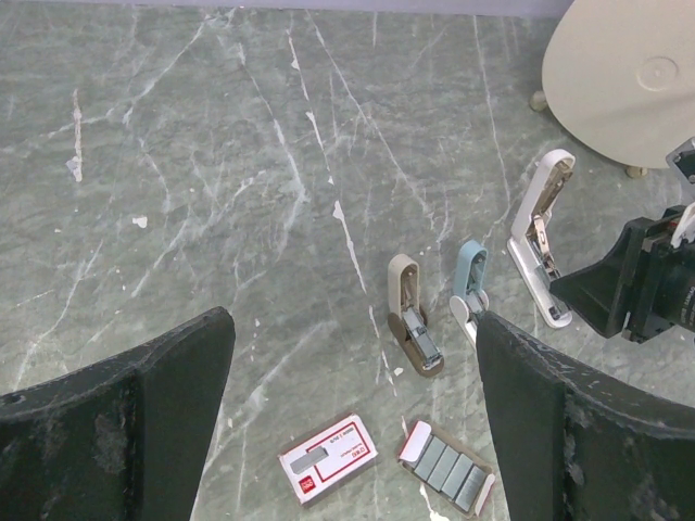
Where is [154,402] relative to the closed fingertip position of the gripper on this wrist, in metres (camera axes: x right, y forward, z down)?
(-0.041, -0.052, 0.010)

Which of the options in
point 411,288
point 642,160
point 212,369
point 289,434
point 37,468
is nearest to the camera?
point 37,468

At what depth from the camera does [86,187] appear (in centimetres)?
42.1

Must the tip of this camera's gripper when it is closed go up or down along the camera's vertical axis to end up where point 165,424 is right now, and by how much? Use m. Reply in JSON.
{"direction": "down", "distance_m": 0.017}

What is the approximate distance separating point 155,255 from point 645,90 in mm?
517

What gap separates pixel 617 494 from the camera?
62 millimetres

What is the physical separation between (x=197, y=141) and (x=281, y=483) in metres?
0.32

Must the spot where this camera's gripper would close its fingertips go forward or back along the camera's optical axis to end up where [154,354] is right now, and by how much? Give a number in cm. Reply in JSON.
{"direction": "back", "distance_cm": 4.5}

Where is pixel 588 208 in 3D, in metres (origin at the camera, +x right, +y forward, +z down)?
(0.287, 0.542, -0.061)

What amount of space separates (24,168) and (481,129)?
1.537 ft

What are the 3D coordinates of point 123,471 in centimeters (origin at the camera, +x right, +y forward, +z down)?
(-4.0, 8.6, 3.8)

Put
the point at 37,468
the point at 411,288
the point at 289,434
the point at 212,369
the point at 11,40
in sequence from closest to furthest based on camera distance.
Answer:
the point at 37,468
the point at 212,369
the point at 289,434
the point at 411,288
the point at 11,40

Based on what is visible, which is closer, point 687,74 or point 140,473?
point 140,473

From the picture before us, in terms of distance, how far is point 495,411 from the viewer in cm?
12.3

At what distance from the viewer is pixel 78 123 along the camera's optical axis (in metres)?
0.45

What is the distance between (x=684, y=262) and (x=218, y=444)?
37.1 centimetres

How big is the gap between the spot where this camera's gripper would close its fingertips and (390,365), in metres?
0.27

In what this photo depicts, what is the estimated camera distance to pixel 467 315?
1.395ft

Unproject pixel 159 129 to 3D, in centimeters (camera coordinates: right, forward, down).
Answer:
(-18.1, 46.1, -12.6)

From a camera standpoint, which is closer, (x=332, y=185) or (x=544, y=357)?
(x=544, y=357)

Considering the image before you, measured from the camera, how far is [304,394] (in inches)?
15.16

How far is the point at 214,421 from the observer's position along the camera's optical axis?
13.4 centimetres

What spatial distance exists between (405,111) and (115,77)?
305 millimetres

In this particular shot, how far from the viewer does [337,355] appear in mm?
404

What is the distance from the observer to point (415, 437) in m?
0.37

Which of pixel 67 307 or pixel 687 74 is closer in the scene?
pixel 67 307

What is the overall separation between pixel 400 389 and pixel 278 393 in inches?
4.08
